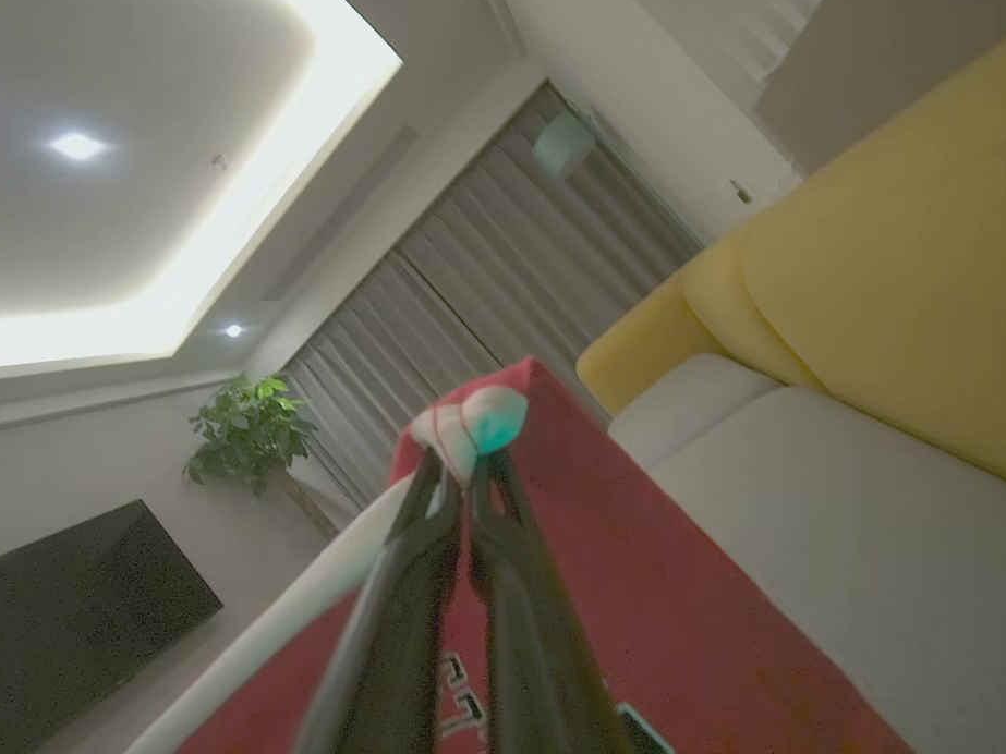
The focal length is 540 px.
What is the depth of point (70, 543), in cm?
225.8
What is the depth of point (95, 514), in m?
2.470
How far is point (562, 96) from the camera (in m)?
3.065
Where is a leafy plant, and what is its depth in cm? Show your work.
Location: (249, 423)
Edge pixels: (189, 422), (305, 439)
Size in pixels = √((305 - 189)² + (439 - 422)²) = 117 px
Real size ≈ 67.1 cm
Distance from the camera = focal length × real size / size in pixels = 540 × 67.1 / 117 = 309.7 cm
